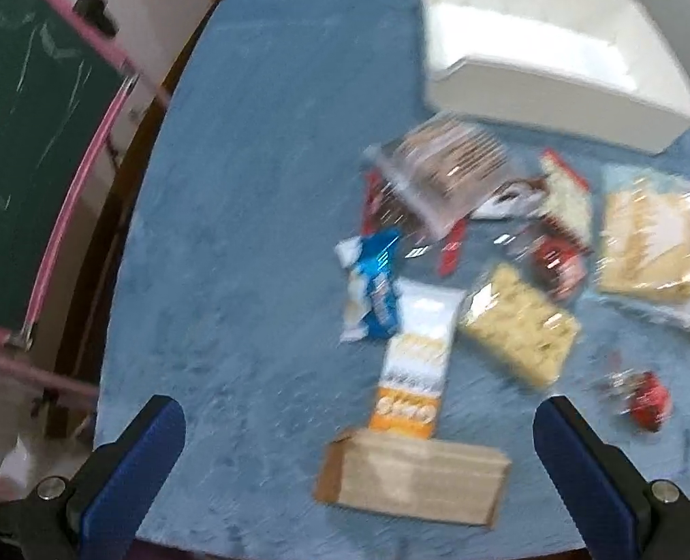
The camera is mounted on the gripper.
<question>How far from the camera would you say the point at (248, 94) is in mm?</question>
<answer>405 mm</answer>
<question>From this vantage point, how far off is the point at (625, 154) in mm?</question>
<answer>377 mm</answer>
<question>I want to know how far the point at (223, 309) is from the camera. Use mm.</question>
<answer>317 mm</answer>
<question>What's the depth to the point at (154, 45) in mm?</question>
<answer>1103 mm</answer>
<question>Is the gap between the camera and the point at (678, 468) smaller than 100 mm?</question>
<answer>nope</answer>
